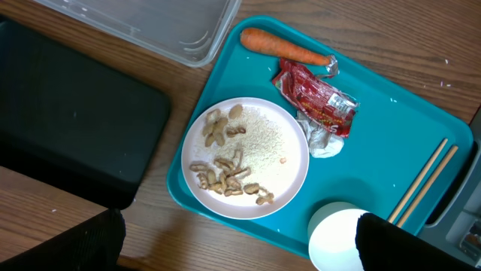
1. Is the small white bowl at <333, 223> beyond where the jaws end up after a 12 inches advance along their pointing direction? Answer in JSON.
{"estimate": false}
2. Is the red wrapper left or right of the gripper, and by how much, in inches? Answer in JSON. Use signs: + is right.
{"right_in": 4.2}
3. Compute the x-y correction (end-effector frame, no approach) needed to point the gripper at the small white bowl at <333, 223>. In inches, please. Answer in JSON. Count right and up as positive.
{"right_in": 5.9, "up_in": -9.0}
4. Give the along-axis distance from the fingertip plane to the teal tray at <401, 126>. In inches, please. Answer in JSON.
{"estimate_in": 10.8}
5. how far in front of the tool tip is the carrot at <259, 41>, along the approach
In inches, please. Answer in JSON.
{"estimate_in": 10.6}
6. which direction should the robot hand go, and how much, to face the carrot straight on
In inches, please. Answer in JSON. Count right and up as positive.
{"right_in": 1.0, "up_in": 1.7}
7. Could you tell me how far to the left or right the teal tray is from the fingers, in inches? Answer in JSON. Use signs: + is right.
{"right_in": 9.9}
